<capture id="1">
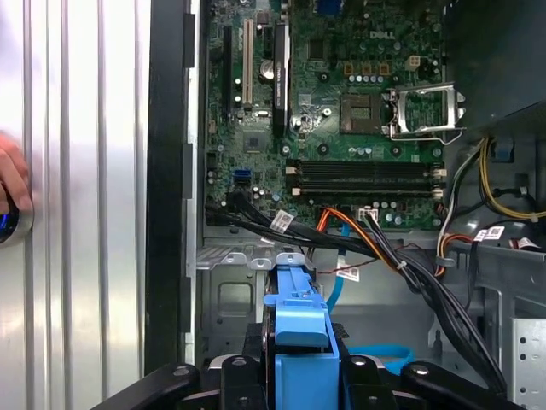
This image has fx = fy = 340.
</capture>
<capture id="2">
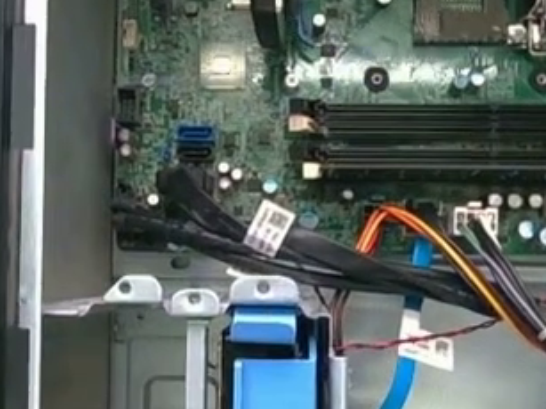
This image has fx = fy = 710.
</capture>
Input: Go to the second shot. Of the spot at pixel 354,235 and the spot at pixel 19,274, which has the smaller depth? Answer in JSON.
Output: {"answer": "spot at pixel 19,274"}
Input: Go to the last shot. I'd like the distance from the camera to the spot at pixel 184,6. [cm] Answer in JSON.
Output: {"answer_cm": 33.8}
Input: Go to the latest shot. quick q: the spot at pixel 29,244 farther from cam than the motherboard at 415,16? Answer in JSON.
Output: {"answer": false}
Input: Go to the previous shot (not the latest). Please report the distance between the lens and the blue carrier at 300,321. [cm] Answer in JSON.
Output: {"answer_cm": 11.7}
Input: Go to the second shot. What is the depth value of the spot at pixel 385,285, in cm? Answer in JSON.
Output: {"answer_cm": 26.5}
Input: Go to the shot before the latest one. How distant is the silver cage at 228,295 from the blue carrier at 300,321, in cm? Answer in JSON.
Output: {"answer_cm": 25.6}
